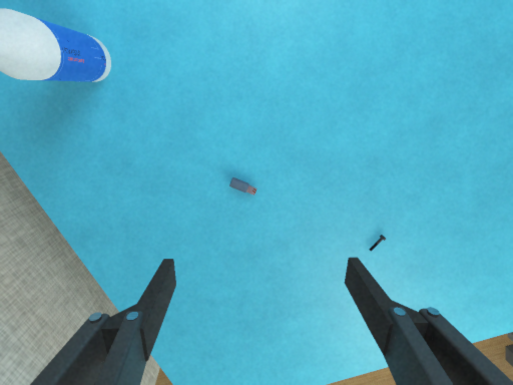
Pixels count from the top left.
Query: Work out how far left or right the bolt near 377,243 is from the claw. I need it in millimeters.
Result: right by 235 mm
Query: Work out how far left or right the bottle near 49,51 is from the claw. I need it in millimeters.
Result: left by 195 mm
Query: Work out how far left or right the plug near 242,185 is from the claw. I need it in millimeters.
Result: left by 15 mm
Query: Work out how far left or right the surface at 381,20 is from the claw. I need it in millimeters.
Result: right by 183 mm
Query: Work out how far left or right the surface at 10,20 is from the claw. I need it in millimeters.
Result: left by 210 mm
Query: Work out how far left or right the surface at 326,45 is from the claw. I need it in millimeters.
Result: right by 108 mm
